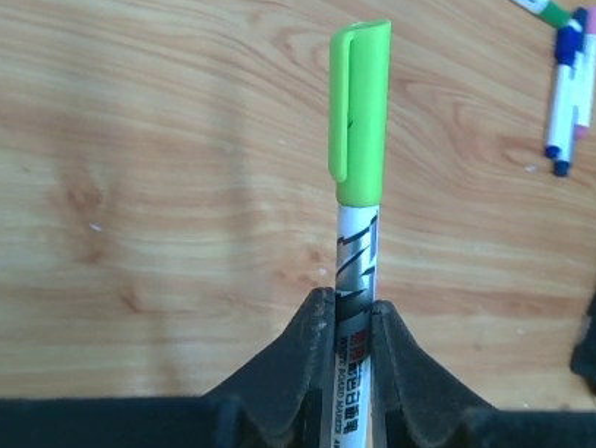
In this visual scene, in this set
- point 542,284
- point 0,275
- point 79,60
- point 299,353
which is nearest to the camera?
point 299,353

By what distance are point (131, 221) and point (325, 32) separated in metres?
0.130

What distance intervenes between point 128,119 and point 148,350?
0.263 feet

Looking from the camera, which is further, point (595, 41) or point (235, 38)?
point (595, 41)

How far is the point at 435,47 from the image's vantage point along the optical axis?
312 mm

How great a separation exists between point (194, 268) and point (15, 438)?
0.177 metres

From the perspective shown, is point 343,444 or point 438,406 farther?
point 343,444

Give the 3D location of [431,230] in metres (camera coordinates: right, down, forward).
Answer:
(0.067, 0.003, 0.284)

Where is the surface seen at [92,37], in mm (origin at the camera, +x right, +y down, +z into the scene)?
(-70, -64, 205)

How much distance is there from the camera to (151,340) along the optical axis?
7.77 inches

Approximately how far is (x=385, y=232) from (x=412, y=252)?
0.019 meters

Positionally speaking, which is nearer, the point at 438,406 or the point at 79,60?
the point at 438,406

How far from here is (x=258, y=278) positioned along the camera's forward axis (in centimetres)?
22.4

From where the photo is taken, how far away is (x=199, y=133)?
0.221 metres

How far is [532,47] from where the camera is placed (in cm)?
37.1

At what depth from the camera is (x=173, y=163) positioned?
0.213m

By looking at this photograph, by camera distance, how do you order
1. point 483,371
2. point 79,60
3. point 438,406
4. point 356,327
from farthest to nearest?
point 483,371, point 79,60, point 356,327, point 438,406

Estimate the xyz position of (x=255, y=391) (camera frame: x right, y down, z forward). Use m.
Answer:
(-0.006, 0.024, 0.084)

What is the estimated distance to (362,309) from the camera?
0.449 feet

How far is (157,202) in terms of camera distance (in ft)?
0.679

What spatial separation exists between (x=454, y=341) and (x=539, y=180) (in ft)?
0.437

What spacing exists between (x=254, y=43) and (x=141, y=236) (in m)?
0.096

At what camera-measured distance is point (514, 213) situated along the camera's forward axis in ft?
1.075
